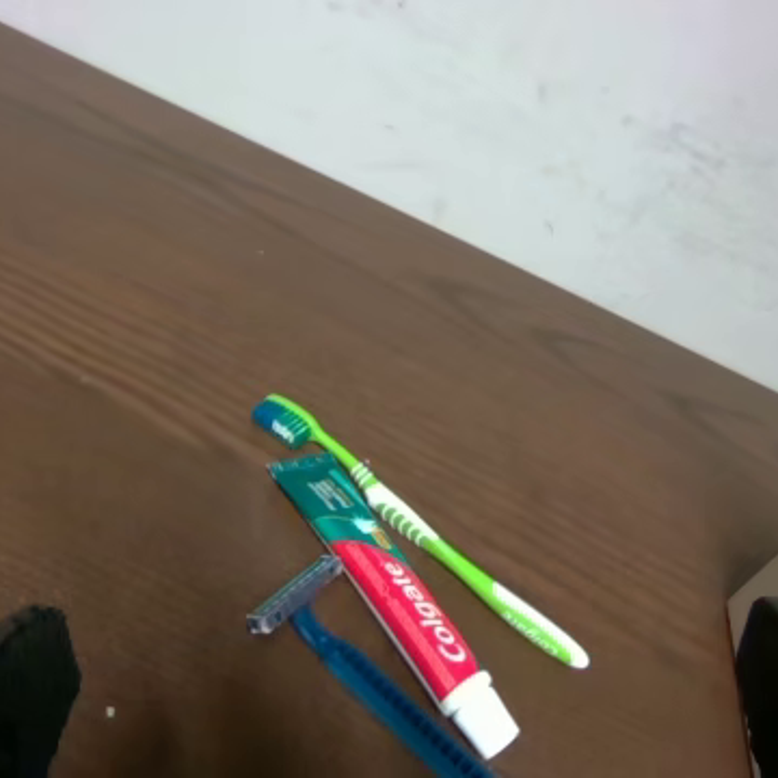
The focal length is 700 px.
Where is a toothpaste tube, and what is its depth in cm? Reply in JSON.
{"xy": [310, 476], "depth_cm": 30.8}
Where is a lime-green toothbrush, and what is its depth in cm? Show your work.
Position in the image: (282, 413)
Endpoints: (263, 402), (588, 662)
Span in the image = √((588 - 263)² + (662 - 402)²) = 416 px
Real span ≈ 18.7 cm
Depth = focal length · real span / span in the image = 700 · 18.7 / 416 = 31.5 cm
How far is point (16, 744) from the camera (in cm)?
8.7
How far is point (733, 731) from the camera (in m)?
0.301
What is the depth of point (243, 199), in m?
0.509
